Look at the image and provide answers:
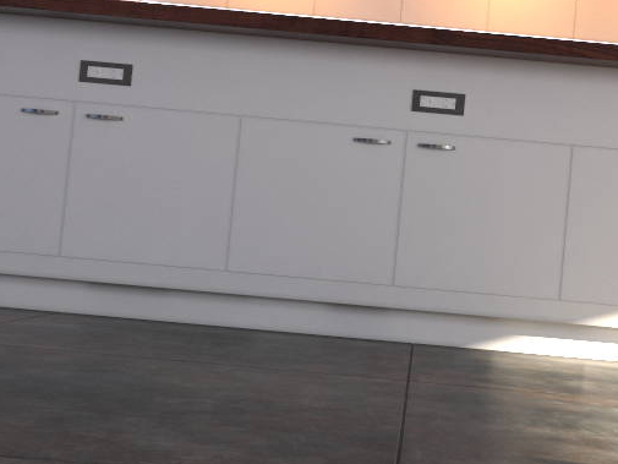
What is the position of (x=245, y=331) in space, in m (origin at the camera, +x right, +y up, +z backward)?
(-0.19, -0.30, -3.35)

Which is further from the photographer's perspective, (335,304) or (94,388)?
(335,304)

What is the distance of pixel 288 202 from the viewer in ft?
11.1

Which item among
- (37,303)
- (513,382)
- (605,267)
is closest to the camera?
(513,382)

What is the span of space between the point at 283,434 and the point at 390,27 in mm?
1856

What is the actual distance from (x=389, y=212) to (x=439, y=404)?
1.33 m

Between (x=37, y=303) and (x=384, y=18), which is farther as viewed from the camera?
(x=384, y=18)

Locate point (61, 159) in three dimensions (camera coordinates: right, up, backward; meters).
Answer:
(-0.76, 0.22, -3.46)

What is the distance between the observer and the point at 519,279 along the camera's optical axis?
10.8 ft

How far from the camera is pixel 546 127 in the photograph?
330cm

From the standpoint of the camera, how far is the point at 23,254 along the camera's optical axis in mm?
3469

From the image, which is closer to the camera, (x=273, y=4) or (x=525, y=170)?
(x=525, y=170)

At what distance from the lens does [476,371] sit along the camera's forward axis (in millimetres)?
2715

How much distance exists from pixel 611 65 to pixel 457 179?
23.2 inches

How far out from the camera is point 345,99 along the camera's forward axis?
3.37 m

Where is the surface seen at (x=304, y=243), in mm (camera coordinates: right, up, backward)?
(-13, -34, -3375)

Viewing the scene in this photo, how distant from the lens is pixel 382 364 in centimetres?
272

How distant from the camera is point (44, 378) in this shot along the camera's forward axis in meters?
2.04

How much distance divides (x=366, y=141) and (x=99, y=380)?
1.49 metres

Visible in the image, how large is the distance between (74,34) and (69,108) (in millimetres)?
229

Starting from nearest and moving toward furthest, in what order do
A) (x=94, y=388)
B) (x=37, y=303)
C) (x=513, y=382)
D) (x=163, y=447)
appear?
1. (x=163, y=447)
2. (x=94, y=388)
3. (x=513, y=382)
4. (x=37, y=303)

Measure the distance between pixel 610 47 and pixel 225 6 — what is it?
3327mm

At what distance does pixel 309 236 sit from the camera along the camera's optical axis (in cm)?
337
